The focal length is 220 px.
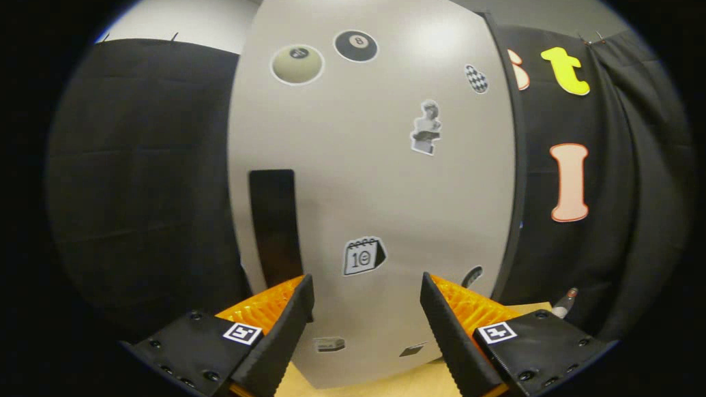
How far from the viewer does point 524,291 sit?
1.984ft

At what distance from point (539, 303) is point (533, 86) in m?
0.92

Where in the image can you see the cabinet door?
(373, 175)

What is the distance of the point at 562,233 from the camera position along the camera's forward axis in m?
0.52

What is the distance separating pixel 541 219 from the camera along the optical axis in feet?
1.85

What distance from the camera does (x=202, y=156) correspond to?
77.1 cm

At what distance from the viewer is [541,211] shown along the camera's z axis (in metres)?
0.56

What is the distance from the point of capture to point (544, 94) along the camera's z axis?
47.4cm

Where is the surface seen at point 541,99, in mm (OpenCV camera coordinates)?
(642, -392, 488)

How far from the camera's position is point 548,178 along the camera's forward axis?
1.752 ft

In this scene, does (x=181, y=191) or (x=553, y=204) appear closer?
(x=553, y=204)

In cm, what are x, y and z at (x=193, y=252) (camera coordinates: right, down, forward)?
(-67.4, 26.3, 73.6)

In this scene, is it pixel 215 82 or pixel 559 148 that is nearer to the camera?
pixel 559 148

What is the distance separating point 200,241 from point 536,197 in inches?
50.89

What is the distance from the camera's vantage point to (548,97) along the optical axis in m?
0.47

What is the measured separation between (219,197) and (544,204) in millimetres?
1265

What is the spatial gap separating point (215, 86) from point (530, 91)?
1275 millimetres
